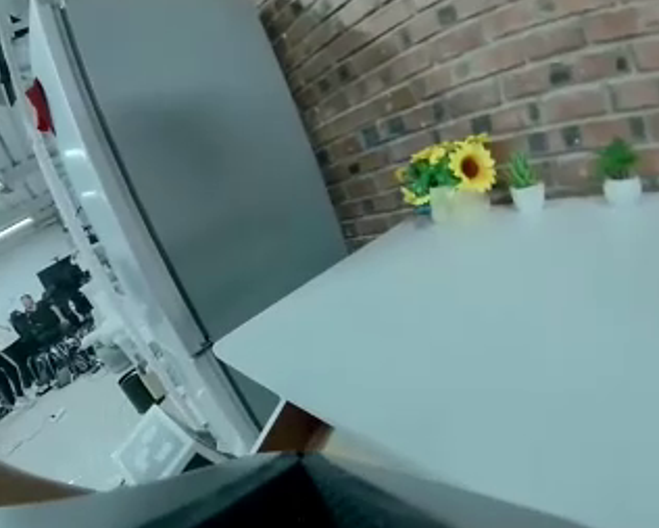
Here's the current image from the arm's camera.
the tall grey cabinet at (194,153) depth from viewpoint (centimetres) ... 62.0
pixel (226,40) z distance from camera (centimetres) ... 67.2
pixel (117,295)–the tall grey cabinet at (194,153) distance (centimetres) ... 62.6
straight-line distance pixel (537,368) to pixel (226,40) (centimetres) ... 87.0
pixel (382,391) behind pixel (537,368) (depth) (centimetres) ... 4.0
